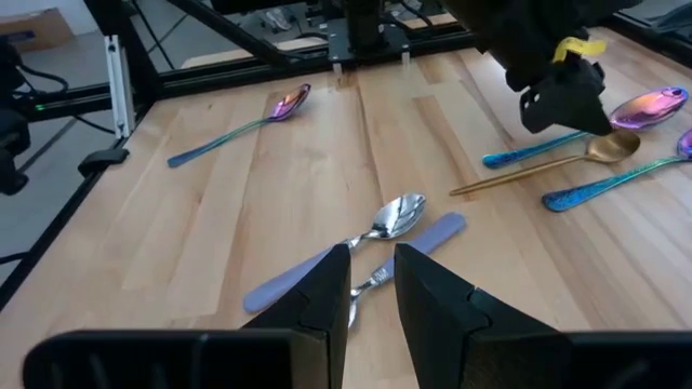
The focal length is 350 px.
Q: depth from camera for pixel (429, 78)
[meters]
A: 0.499 meters.
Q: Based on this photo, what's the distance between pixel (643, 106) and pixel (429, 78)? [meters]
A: 0.249 meters.
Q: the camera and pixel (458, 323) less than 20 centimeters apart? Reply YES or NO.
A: YES.
